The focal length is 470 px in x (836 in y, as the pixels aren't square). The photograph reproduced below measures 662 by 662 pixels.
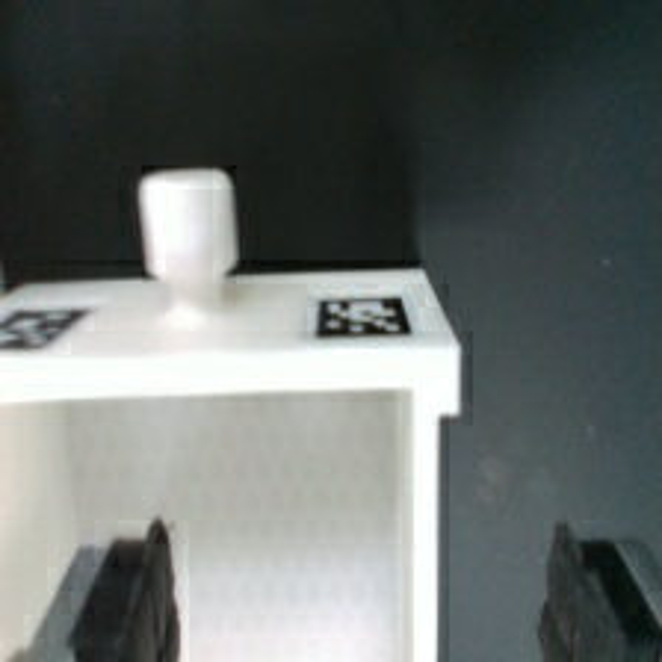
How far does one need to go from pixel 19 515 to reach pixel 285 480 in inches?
2.86

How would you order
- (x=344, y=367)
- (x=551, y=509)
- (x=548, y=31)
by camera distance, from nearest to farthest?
(x=344, y=367) → (x=548, y=31) → (x=551, y=509)

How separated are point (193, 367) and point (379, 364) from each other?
1.37 inches

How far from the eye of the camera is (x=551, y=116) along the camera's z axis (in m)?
0.12

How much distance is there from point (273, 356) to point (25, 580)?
0.10 meters

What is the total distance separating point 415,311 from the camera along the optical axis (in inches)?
4.02

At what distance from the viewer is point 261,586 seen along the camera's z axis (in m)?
0.14

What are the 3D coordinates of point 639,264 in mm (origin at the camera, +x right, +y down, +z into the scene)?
(83, -9, 127)

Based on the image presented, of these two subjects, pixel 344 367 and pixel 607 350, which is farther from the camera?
pixel 607 350

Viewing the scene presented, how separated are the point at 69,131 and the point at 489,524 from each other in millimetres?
134

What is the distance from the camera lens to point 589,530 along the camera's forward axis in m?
0.14

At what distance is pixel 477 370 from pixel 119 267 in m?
0.10

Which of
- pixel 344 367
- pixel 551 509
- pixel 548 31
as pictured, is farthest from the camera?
pixel 551 509

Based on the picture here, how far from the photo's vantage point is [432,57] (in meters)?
0.12

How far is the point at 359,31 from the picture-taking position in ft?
0.39

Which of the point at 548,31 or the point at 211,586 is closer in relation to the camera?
the point at 548,31

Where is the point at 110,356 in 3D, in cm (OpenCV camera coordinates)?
(-4.2, 0.3, 8.9)

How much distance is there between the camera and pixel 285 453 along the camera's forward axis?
13.5cm

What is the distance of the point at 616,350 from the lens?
0.13 m

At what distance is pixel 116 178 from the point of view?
126mm

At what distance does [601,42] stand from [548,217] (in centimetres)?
2.7

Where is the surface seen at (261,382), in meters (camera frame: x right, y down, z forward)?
(-0.014, 0.006, 0.087)
